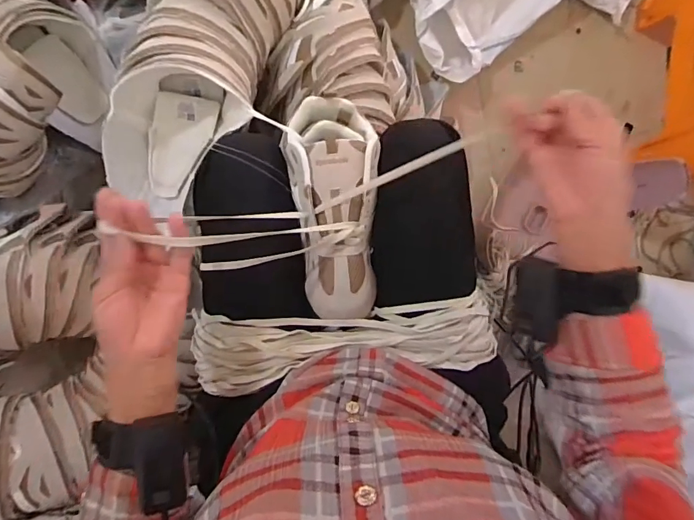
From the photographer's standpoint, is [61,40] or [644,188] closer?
[61,40]

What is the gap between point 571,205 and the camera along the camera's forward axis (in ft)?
1.19

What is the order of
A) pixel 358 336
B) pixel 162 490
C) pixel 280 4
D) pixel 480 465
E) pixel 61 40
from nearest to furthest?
1. pixel 480 465
2. pixel 162 490
3. pixel 358 336
4. pixel 280 4
5. pixel 61 40

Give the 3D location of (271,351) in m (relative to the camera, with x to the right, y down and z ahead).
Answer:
(-0.082, 0.100, 0.480)

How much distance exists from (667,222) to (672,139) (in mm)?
235

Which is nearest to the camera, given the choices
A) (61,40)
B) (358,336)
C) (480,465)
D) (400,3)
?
(480,465)

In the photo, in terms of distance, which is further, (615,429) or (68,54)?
(68,54)

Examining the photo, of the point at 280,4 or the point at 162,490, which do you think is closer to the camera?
the point at 162,490

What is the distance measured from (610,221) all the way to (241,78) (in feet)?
1.44

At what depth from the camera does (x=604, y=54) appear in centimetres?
90.9

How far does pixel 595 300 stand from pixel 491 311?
178 mm

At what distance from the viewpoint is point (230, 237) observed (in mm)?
396

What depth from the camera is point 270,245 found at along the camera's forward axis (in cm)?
59.3

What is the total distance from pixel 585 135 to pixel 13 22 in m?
0.81

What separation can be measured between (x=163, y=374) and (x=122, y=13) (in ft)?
2.34

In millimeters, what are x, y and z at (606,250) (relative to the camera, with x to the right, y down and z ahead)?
(205, -7, 346)

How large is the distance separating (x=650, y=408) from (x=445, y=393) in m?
0.17

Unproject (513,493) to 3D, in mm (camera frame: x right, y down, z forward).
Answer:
(99, 138, 260)

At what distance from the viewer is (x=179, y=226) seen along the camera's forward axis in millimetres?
371

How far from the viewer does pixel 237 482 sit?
280 mm

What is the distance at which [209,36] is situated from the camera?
526mm

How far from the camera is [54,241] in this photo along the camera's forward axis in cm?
60.2

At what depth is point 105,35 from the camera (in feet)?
2.44
